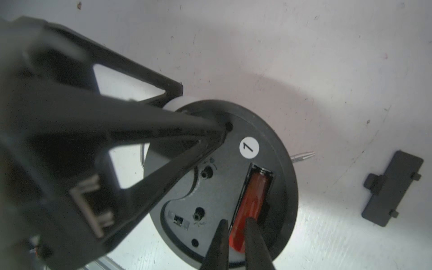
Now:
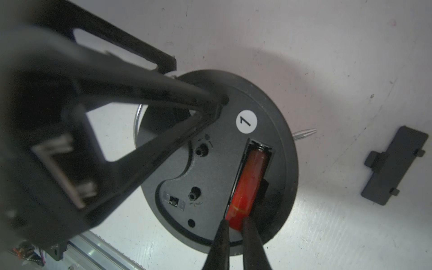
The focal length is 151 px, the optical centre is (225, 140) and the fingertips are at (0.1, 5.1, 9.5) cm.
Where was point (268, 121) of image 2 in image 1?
[269, 148]
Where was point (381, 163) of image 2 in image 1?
[380, 185]
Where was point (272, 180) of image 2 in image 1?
[273, 203]
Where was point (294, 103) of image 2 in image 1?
[294, 126]
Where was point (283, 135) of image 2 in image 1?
[283, 161]
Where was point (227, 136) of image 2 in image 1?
[231, 160]
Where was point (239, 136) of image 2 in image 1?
[242, 161]
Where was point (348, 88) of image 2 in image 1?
[346, 114]
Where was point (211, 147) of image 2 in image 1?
[216, 170]
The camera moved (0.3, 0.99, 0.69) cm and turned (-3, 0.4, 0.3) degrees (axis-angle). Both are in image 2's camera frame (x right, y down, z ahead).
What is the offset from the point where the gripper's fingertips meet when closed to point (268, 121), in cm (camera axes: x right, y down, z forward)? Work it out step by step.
In image 1: (269, 148)
Lens distortion: small, but non-square pixels can throw off triangulation
Depth by eye: about 9.0 cm
Right of the camera = (x - centre x) * depth / focal length = (268 - 225) * 9.0 / 151 = 2.6 cm
Down from the camera = (y - centre y) * depth / focal length = (121 - 140) * 9.0 / 151 = -1.1 cm
Offset = (right, down, depth) - fingertips = (2.6, -1.1, 9.0) - (0.1, 5.1, 9.5) = (2.5, -6.2, -0.5) cm
Between the fingers? no
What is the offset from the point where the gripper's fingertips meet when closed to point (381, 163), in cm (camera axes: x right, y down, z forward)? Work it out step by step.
In image 1: (380, 185)
Lens distortion: small
Corrected for the turn = (380, 185) rotated by (3, -0.4, -0.3) degrees = (376, 175)
Disparity in y = 175 - 163 = 12 px
Pixels from centre = 175 - 140 = 35 px
Depth = (focal length * move down - pixels from centre * move ahead) / disparity = (151 * 0.99 - 35 * 0.69) / 12 = (149.49 - 24.15) / 12 = 125.34 / 12 = 10.4 cm
Right of the camera: about 10.8 cm
Down from the camera: about 1.4 cm
Offset = (right, down, depth) - fingertips = (10.8, 1.4, 10.4) - (0.1, 5.1, 9.5) = (10.7, -3.7, 0.9) cm
Between the fingers? no
